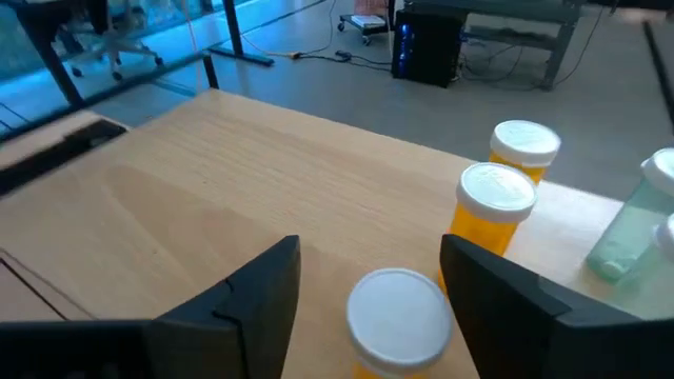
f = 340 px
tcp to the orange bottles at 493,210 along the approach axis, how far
approximately 13 mm
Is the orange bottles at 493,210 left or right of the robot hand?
right
